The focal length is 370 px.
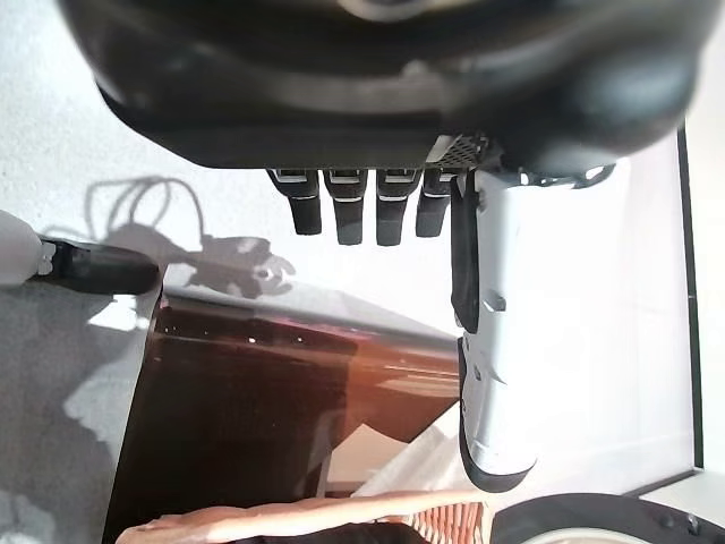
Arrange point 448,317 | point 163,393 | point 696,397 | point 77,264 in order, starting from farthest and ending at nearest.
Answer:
point 696,397 → point 448,317 → point 77,264 → point 163,393

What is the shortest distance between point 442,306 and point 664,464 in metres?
1.094

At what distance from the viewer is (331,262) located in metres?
0.666

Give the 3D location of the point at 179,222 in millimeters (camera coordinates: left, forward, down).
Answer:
(286, 548, -67)

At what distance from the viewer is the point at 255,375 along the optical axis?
239 millimetres

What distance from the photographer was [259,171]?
2.013 feet

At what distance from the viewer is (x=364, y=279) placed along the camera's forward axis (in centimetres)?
69.6

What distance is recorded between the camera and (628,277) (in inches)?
47.32

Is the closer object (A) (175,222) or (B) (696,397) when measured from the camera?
(A) (175,222)

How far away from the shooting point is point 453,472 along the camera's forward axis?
756 millimetres

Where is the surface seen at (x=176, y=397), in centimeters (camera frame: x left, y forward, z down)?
(12.2, 23.1, 8.2)

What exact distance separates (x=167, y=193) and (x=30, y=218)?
16.0 centimetres

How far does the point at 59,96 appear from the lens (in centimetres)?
48.8

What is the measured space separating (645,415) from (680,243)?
0.697 metres

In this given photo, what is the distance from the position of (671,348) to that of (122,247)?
165.7cm

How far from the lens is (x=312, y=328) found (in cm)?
24.8

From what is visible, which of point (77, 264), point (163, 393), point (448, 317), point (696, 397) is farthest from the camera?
point (696, 397)

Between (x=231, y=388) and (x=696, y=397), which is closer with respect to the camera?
(x=231, y=388)

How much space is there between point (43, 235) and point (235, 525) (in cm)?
48.3

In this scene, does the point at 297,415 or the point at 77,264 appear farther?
the point at 77,264

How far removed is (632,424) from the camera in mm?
1136

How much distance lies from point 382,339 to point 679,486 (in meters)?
1.483

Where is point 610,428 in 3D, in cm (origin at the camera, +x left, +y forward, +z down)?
(-70.8, 107.7, 47.8)
